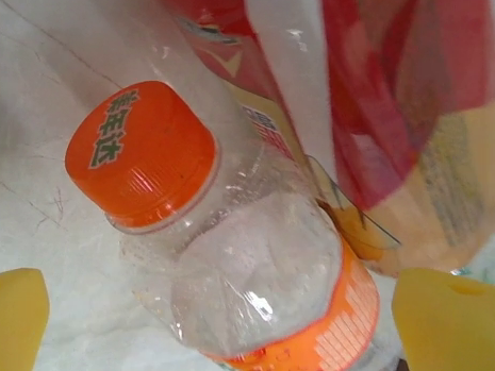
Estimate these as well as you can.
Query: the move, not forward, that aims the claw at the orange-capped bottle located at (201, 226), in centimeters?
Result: 0.4 cm to the left, 0.9 cm up
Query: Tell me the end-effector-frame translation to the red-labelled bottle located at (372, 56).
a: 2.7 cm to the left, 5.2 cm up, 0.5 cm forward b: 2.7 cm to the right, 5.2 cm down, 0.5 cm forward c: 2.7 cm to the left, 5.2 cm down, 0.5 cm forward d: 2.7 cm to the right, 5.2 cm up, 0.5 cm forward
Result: d
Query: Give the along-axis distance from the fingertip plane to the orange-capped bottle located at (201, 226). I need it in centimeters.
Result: 1.1 cm
